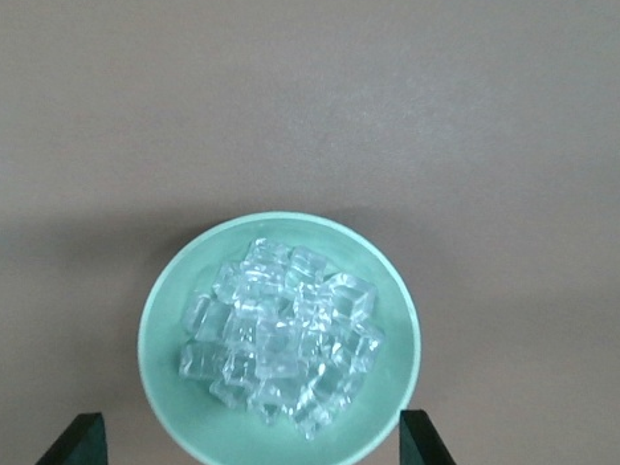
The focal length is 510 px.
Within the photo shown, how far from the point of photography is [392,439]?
12.05 inches

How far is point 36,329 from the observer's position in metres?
0.29

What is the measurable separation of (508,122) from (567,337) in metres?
0.13

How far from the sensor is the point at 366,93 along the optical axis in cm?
28.3

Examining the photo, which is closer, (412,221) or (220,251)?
(220,251)

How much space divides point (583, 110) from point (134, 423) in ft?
1.03

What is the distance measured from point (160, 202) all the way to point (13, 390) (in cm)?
14.2

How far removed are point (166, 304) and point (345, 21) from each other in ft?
0.58

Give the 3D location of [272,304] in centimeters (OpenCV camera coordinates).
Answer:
(-2.0, 3.8, 26.9)

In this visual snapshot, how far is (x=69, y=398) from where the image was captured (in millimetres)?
292

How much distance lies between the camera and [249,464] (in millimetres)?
257

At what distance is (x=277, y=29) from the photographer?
27.7 centimetres

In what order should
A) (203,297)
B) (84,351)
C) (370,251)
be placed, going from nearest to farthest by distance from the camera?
(370,251), (203,297), (84,351)

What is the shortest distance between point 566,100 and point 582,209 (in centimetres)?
6.3

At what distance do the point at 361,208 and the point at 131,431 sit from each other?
0.615ft

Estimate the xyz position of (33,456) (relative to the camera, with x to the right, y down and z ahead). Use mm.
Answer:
(-165, 134, 295)

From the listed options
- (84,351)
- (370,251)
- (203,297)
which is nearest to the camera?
(370,251)

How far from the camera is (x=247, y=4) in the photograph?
27.4cm

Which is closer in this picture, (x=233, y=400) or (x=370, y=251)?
(x=370, y=251)

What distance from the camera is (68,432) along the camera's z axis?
130mm

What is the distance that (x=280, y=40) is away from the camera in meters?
0.28

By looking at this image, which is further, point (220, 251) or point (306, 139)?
point (306, 139)

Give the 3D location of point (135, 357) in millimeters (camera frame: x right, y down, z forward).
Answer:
(-101, 72, 292)
